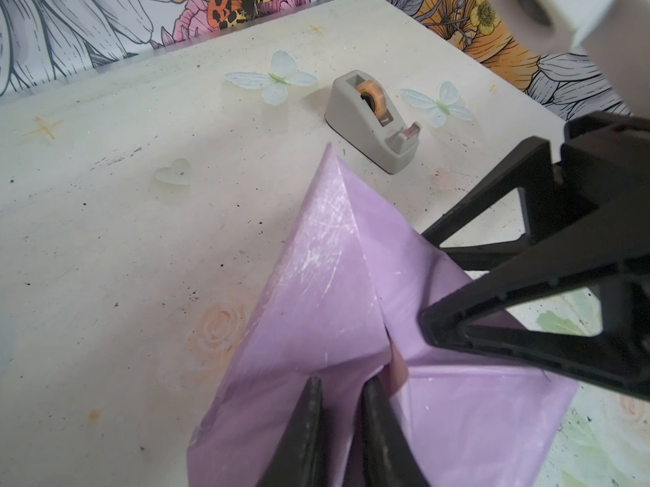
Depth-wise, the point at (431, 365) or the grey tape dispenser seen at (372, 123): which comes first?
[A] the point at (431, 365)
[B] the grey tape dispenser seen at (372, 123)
A
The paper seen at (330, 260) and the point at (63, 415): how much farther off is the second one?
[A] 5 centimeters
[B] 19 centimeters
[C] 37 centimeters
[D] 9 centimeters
D
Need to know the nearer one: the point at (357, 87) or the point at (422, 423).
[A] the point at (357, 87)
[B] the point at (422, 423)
B
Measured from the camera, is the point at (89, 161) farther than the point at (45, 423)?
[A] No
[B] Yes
B
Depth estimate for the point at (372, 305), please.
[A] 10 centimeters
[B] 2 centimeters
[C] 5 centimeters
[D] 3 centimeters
A
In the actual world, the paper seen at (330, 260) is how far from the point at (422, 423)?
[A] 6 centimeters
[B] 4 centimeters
A
